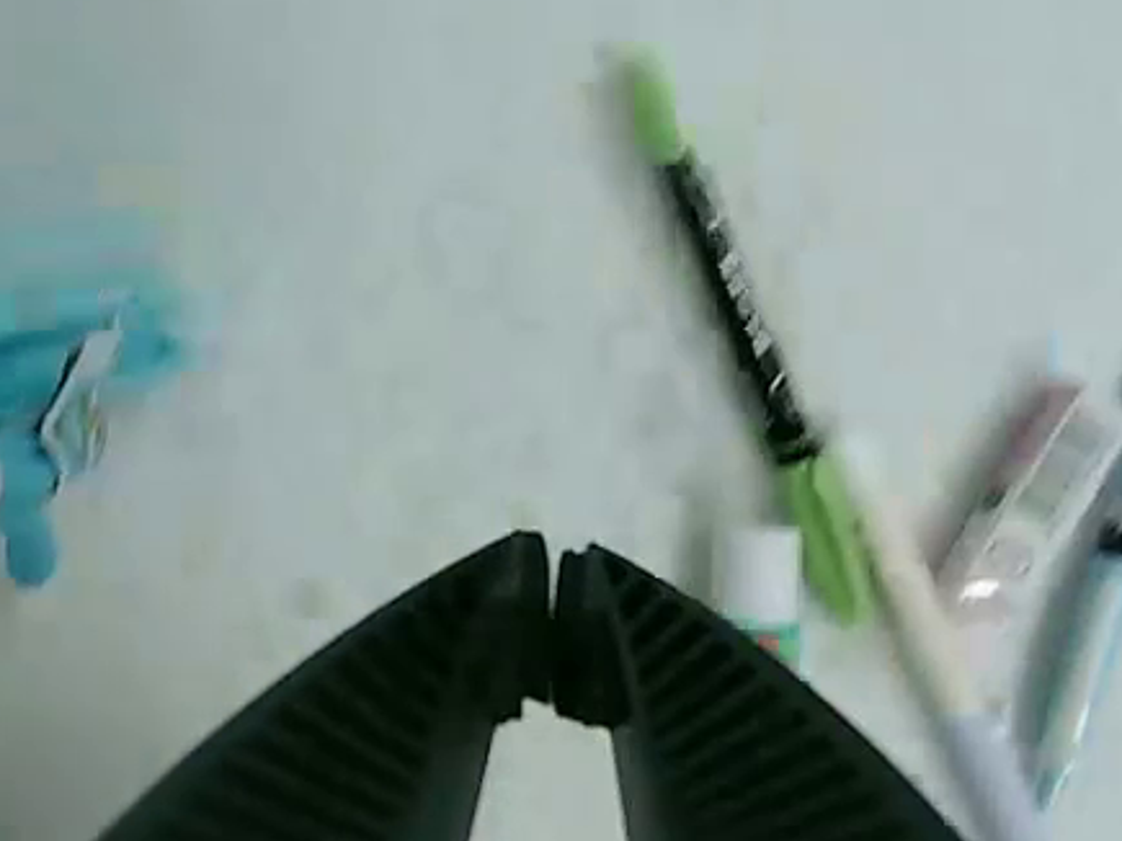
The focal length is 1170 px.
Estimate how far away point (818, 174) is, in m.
0.278
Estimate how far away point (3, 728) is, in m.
0.280
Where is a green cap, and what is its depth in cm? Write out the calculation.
Position in the image: (818, 501)
Edges: (807, 460), (854, 621)
Size in the image = sqrt((854 - 807)**2 + (621 - 460)**2) = 168 px
Real size ~ 4.0 cm
Depth = focal length * real size / size in the image = 1170 * 4.0 / 168 = 27.9 cm
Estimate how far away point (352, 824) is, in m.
0.090
